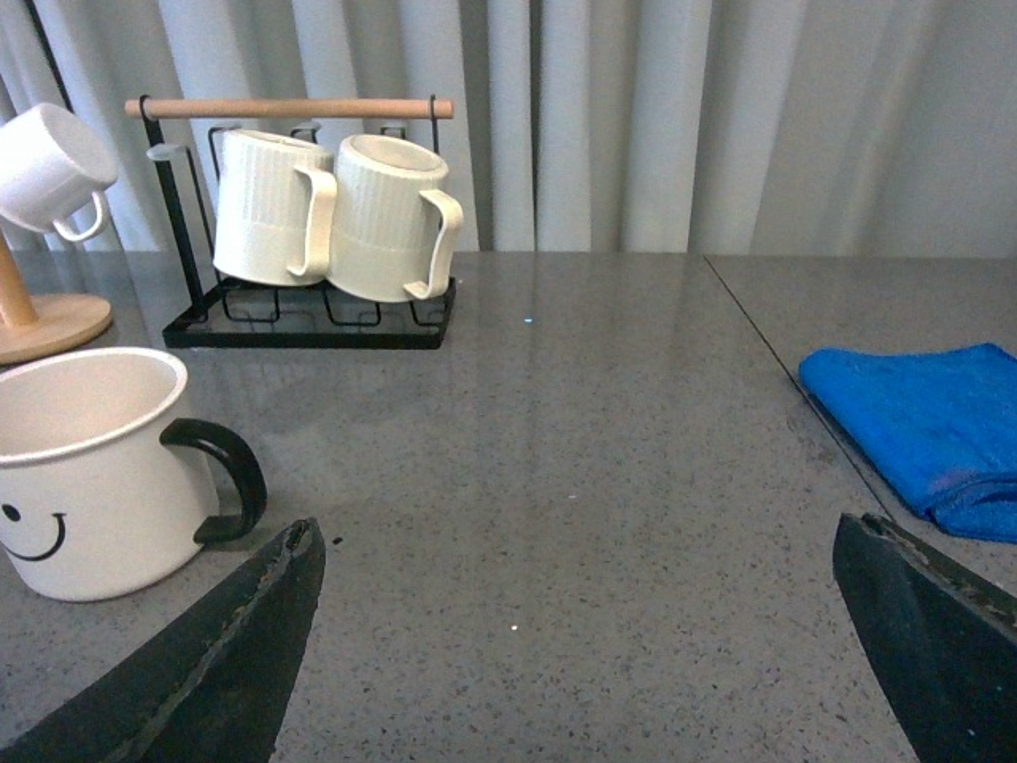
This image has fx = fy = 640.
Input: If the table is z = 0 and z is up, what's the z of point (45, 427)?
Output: 2.3 inches
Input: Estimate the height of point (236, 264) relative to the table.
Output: 3.1 inches
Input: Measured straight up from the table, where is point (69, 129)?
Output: 6.3 inches
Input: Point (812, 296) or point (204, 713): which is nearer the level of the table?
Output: point (812, 296)
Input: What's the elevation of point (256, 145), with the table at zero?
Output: 6.2 inches
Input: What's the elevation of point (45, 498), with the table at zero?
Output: 2.6 inches
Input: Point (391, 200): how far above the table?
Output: 5.0 inches
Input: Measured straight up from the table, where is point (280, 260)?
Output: 3.2 inches
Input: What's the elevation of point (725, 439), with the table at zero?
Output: 0.0 inches
